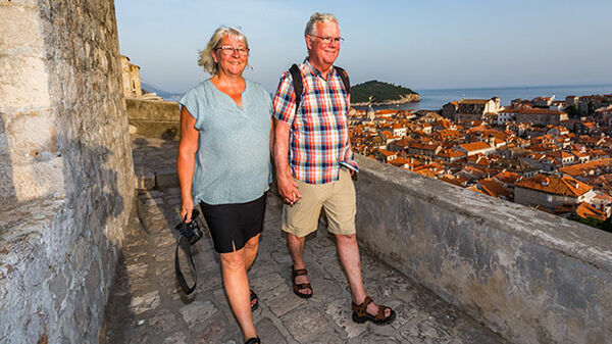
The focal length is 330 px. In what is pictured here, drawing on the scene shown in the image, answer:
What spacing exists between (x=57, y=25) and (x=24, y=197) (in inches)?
33.6

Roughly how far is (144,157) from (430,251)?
5425 mm

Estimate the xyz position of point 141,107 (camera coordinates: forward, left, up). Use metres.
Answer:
(8.14, 4.04, 1.58)

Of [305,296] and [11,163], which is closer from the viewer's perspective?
[11,163]

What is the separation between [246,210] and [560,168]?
144 feet

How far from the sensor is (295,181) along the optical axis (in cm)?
209

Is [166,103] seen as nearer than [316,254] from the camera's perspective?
No

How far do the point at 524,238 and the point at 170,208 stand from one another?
3604mm

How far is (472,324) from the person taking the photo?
6.84 ft

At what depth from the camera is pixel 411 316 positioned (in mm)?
2170

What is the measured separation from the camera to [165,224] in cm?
362

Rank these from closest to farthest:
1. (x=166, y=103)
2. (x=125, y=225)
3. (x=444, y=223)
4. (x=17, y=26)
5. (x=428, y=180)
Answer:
(x=17, y=26) < (x=444, y=223) < (x=428, y=180) < (x=125, y=225) < (x=166, y=103)

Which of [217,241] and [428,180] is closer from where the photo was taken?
[217,241]

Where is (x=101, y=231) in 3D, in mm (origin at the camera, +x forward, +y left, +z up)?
(2250, 1386, -401)

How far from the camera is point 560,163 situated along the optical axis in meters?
39.1

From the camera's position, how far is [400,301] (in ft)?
7.62

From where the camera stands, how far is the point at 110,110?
9.68ft

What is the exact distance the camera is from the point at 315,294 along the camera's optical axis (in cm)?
242

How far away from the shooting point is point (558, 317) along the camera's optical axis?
1683 mm

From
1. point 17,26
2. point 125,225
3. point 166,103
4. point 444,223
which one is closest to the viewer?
point 17,26

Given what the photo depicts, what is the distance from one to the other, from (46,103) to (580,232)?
2683mm

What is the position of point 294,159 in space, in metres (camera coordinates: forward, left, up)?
(2.07, 0.07, 0.08)

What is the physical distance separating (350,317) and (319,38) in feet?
5.74
